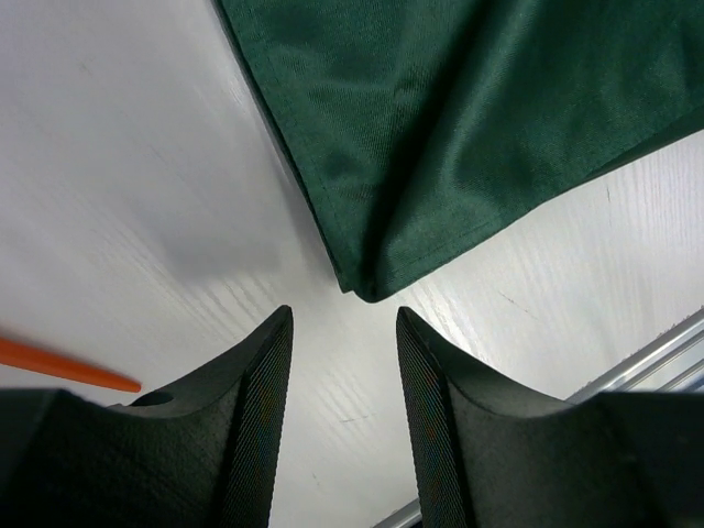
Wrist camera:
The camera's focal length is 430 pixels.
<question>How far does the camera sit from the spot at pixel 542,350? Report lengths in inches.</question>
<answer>Maybe 9.3 in.</answer>
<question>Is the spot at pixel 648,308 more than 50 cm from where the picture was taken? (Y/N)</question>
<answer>N</answer>
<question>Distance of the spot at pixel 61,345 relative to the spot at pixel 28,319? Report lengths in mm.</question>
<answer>It's about 14 mm.</answer>
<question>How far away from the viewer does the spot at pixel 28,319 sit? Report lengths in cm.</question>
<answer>It's roughly 14.5 cm from the lens.</answer>
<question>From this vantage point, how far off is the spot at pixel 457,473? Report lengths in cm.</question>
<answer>About 6.8 cm from the camera.</answer>
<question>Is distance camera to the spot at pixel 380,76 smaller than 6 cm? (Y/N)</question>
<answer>N</answer>
